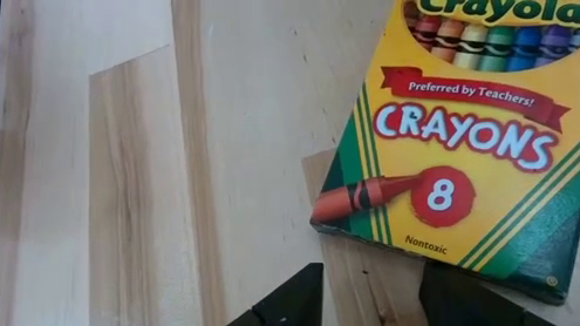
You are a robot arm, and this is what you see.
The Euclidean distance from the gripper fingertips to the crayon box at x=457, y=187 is 35 millimeters.
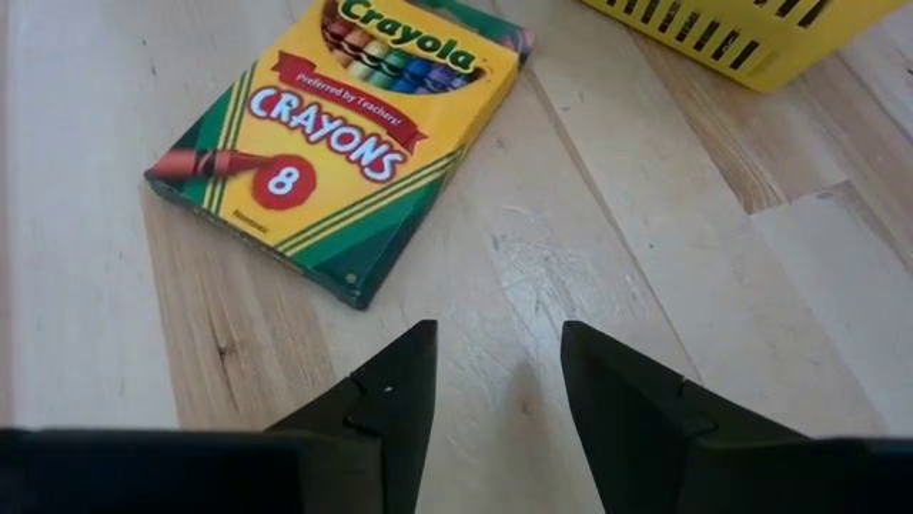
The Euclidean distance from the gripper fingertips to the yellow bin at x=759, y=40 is 132 millimeters.
